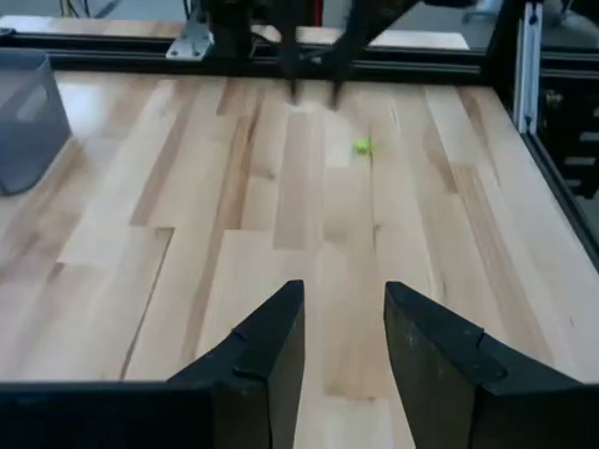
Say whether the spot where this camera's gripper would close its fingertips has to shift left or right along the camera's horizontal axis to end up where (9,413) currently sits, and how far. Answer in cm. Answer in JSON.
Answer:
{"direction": "left", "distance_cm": 3.8}

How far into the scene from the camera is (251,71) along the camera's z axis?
21.37 inches

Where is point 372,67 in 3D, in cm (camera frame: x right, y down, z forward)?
(9.7, -20.7, 53.2)

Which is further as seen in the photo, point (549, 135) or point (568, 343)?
point (549, 135)

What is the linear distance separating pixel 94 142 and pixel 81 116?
60 millimetres

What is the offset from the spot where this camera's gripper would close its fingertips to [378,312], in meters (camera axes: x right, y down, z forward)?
(0.047, 0.046, 0.192)

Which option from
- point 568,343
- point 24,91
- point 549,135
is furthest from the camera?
point 549,135

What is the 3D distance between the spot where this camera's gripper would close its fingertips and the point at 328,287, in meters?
0.210

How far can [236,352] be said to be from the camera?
0.067 meters

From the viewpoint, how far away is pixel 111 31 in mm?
627

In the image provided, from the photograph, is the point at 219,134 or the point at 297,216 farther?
the point at 219,134

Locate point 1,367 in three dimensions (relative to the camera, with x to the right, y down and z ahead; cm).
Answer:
(-19.7, 9.5, 26.9)

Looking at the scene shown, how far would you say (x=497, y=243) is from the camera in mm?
350

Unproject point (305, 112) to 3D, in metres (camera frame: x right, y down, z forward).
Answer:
(0.007, -0.135, 0.489)

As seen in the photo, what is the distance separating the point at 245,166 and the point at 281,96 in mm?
144

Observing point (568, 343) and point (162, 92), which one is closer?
point (568, 343)

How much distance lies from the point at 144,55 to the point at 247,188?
0.293m

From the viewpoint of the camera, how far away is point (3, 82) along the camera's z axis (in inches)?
17.94

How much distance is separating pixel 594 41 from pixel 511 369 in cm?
347.3

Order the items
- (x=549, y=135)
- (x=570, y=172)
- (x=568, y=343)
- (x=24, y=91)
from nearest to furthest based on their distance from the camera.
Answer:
(x=568, y=343), (x=24, y=91), (x=549, y=135), (x=570, y=172)

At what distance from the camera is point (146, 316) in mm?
298

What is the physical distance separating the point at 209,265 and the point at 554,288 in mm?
279

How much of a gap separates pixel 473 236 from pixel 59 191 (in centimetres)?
38.8

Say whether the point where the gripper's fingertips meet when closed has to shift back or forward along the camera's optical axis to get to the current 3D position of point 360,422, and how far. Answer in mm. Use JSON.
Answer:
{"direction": "forward", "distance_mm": 138}

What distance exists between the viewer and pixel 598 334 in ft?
0.947

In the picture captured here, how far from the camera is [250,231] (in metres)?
0.356

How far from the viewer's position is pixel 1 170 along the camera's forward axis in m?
0.363
